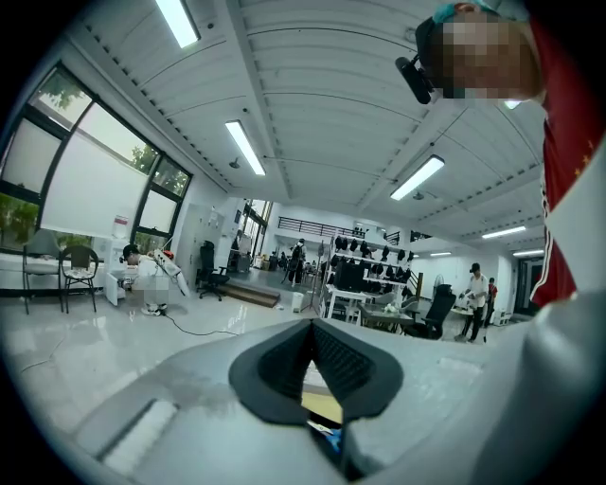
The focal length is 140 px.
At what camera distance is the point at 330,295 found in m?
2.353

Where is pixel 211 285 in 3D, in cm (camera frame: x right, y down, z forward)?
(-200.3, 87.5, 267.9)

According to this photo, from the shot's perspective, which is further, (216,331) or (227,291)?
(227,291)

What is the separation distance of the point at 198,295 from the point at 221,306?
60.1 cm

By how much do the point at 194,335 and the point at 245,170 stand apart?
10.473 feet

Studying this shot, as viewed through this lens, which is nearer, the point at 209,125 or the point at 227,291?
the point at 209,125

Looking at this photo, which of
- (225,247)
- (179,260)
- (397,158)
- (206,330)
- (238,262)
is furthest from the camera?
(238,262)

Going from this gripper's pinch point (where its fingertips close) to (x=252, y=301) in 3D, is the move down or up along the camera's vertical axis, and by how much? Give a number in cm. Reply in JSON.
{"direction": "down", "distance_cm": 116.3}

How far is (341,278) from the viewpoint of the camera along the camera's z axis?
2294 millimetres

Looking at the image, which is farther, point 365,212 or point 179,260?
point 365,212

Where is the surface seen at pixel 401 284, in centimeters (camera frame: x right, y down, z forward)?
(210.9, 88.0, 274.9)

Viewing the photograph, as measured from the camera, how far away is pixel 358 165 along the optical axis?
2.106 m

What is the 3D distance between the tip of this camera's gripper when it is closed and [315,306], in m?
3.541

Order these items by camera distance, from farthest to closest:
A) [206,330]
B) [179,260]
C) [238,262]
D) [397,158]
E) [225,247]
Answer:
1. [238,262]
2. [225,247]
3. [179,260]
4. [397,158]
5. [206,330]

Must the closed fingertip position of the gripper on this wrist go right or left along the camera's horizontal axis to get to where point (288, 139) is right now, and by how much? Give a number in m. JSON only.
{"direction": "left", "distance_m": 0.262}

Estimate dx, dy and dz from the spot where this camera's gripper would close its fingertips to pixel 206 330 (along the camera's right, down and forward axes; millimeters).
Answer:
(-1256, 1032, 1332)

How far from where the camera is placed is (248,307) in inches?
100.72

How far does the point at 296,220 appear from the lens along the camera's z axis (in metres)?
4.684

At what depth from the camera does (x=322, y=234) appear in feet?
15.022

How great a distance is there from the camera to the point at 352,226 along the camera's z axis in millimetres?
4602

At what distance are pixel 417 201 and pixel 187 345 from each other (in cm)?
443.0

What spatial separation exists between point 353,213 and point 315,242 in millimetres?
1562

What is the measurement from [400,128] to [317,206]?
257.1cm

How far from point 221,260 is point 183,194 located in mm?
1839

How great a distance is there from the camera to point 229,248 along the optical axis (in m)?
3.710

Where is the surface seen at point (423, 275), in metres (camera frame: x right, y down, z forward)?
(4.888, 1.256, 4.843)

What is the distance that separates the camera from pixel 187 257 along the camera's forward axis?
2369 mm
